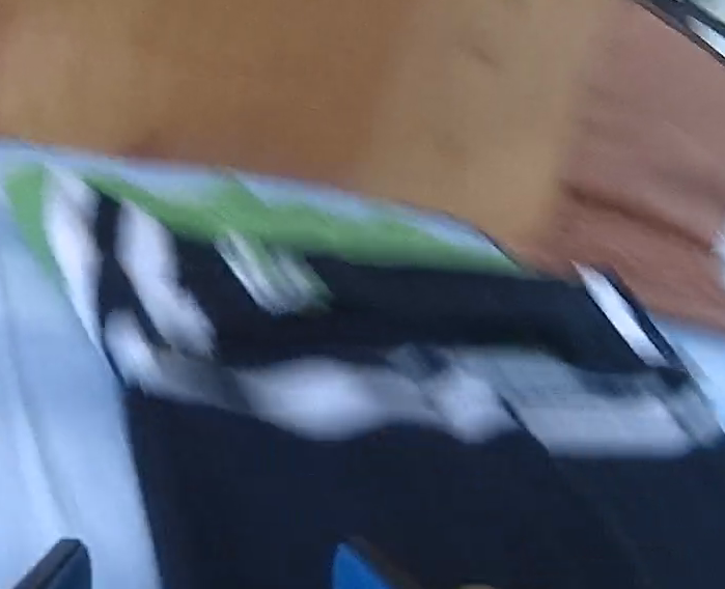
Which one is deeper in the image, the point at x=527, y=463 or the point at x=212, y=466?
The point at x=527, y=463
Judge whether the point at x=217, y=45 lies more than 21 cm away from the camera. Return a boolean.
True
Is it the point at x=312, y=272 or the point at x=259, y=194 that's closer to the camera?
The point at x=312, y=272
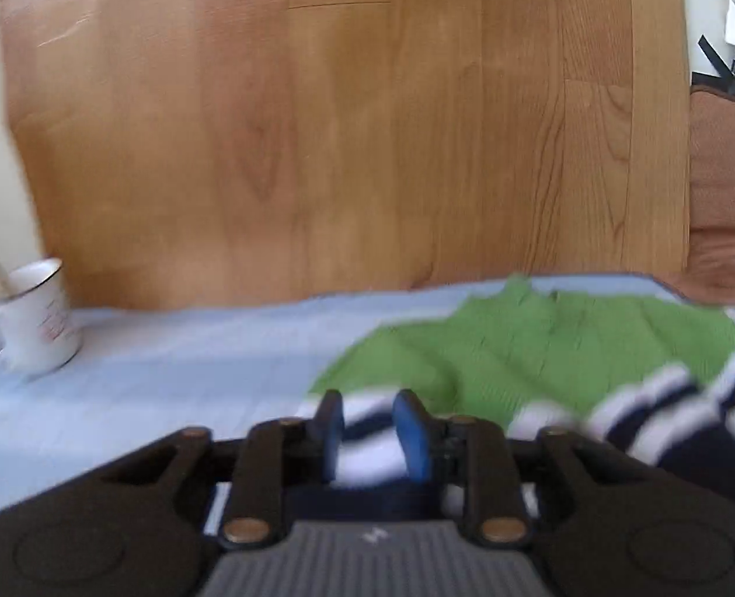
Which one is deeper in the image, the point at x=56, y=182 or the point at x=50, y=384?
The point at x=56, y=182
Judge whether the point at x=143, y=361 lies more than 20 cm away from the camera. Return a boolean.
True
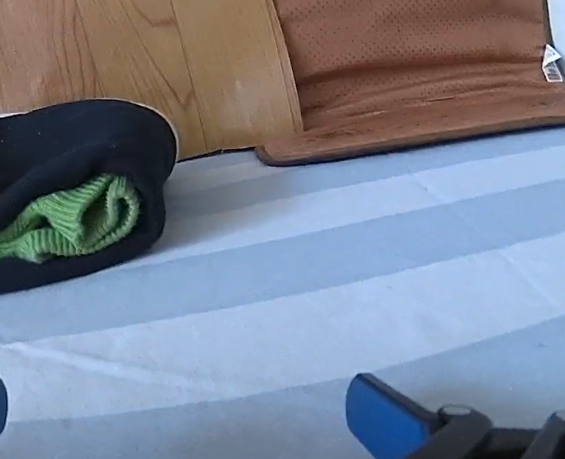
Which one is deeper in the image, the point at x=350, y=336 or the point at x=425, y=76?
The point at x=425, y=76
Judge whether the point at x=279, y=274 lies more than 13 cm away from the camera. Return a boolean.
True
